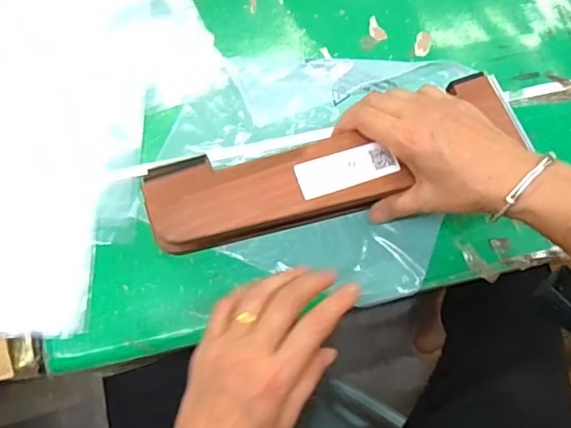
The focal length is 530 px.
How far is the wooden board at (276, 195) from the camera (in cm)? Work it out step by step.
Edge pixels: (149, 225), (517, 119)
Physical size ≈ 30.4 cm
Size in pixels = sqrt((517 - 149)^2 + (225 - 119)^2) = 383 px
Distance = focal length * physical size / size in pixels = 530 * 30.4 / 383 = 42.1 cm
